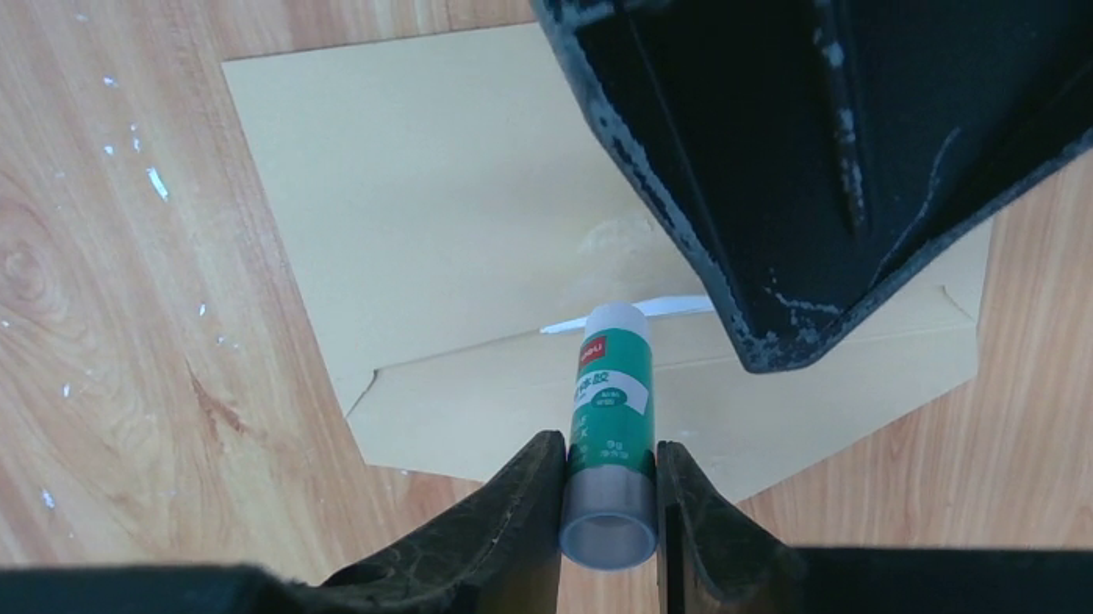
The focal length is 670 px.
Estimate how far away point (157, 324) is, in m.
0.205
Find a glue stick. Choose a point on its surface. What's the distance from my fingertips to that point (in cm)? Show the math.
Where the fingertips would meet: at (608, 452), depth ≈ 14.9 cm
Glue stick: at (607, 519), depth ≈ 12.6 cm
Forward = object depth - fingertip depth = 12.6 - 14.9 = -2.3 cm
Right of the fingertips ≈ 0.1 cm
Down from the fingertips ≈ 1.0 cm
Straight-line distance = √(forward² + right² + down²) = √((-2.3)² + 0.1² + 1.0²) = 2.5 cm
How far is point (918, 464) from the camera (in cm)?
26.6
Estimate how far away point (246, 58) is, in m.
0.175
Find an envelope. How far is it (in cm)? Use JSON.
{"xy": [469, 227], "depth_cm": 20.1}
